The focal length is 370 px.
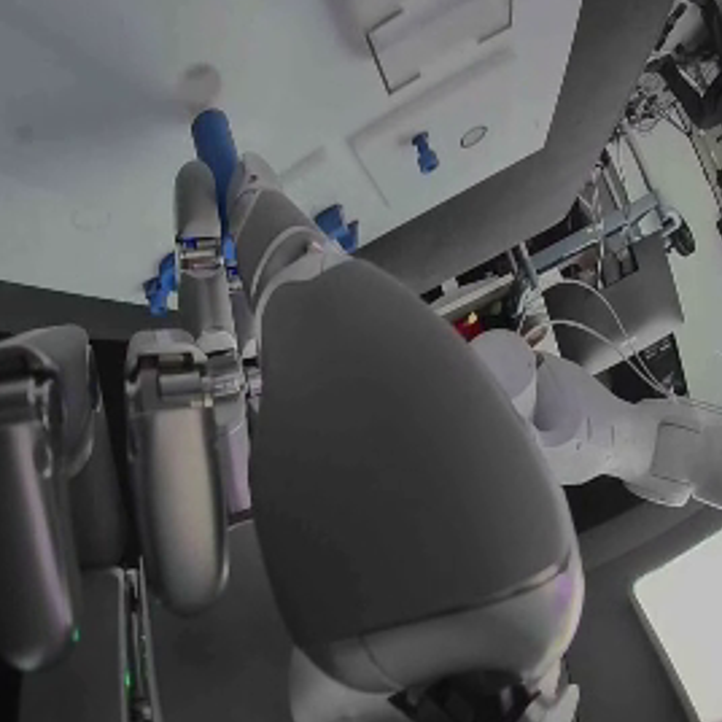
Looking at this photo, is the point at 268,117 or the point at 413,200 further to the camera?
the point at 413,200

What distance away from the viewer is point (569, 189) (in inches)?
18.63

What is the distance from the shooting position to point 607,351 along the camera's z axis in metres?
1.226

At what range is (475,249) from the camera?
558 millimetres

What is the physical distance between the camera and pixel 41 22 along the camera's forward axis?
6.2cm

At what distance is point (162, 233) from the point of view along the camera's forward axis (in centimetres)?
20.3

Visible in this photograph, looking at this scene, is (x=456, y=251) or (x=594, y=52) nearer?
(x=594, y=52)

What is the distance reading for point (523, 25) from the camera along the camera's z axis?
15.0cm

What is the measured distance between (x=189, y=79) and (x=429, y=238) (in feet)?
1.133

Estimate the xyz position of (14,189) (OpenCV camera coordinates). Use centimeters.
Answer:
(-16.2, -5.9, 11.0)

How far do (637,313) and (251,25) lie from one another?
1.499 meters

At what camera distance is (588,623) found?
1.637 meters

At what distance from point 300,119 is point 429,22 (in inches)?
2.94

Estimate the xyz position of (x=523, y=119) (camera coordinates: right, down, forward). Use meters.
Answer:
(0.132, -0.146, 0.243)

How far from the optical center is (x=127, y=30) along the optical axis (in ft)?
0.271

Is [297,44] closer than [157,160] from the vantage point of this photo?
Yes

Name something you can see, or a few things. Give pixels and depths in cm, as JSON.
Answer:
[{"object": "board", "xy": [66, 4], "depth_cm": 6.2}]

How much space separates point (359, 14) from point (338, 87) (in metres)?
0.037
